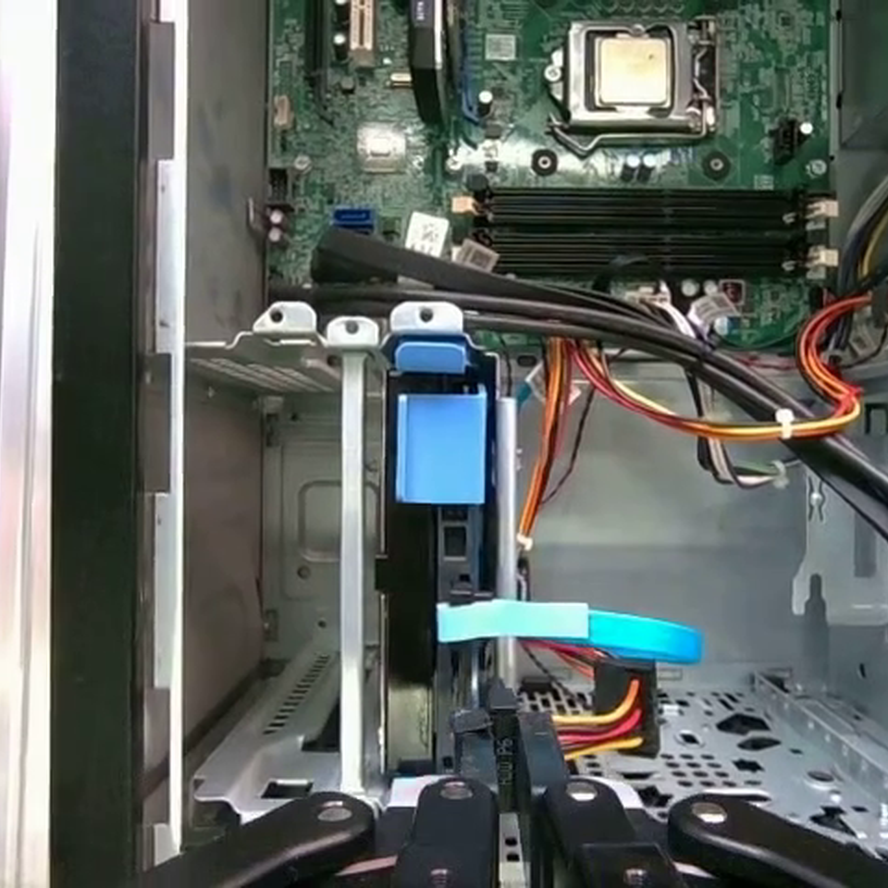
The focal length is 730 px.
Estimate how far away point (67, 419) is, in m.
0.158
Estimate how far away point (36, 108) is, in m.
0.335
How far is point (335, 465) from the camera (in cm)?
32.9
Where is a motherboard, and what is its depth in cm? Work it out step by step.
Position in the image: (618, 143)
Endpoints: (271, 173), (829, 173)
Size in the image = 829 - 271 = 558 px
Physical size ≈ 24.0 cm
Depth = focal length * physical size / size in the image = 730 * 24.0 / 558 = 31.4 cm
